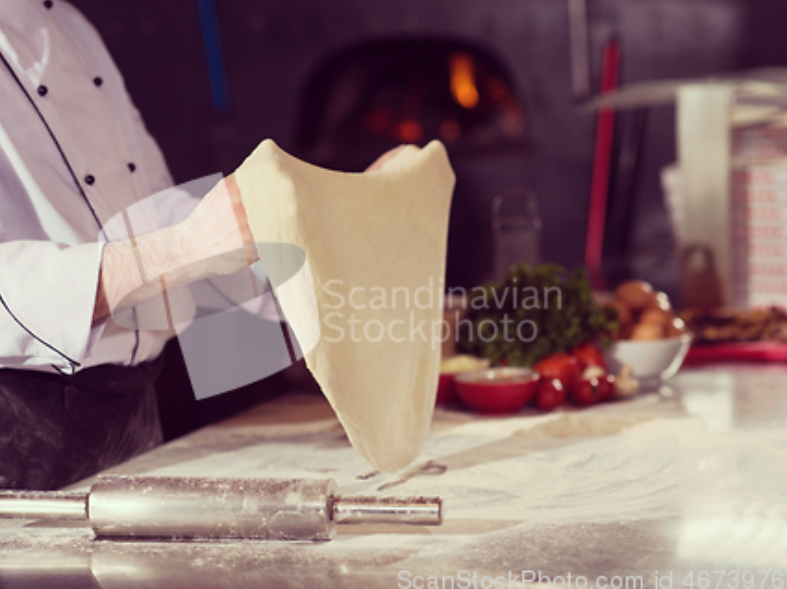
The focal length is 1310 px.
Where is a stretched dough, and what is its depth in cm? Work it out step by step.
Position in the image: (362, 286)
Edge pixels: (332, 171), (406, 463)
Size in pixels = √((406 − 332)² + (463 − 171)²) = 301 px
Real size ≈ 37.4 cm
Distance from the camera = focal length × real size / size in pixels = 1310 × 37.4 / 301 = 162.8 cm
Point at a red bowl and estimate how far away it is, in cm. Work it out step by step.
Position in the image: (497, 389)
Edge pixels: (458, 391), (536, 386)
Size in pixels = √((536 − 458)² + (391 − 386)²) = 78 px
Real size ≈ 11.5 cm
Distance from the camera = focal length × real size / size in pixels = 1310 × 11.5 / 78 = 193.1 cm
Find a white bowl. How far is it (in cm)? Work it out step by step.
Position in the image: (649, 358)
Edge pixels: (608, 362), (686, 354)
Size in pixels = √((686 − 608)² + (362 − 354)²) = 78 px
Real size ≈ 12.4 cm
Distance from the camera = focal length × real size / size in pixels = 1310 × 12.4 / 78 = 208.3 cm
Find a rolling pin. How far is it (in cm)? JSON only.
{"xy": [212, 506], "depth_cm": 141.9}
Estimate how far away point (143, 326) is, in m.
1.77
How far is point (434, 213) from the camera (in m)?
1.78
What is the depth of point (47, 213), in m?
1.70
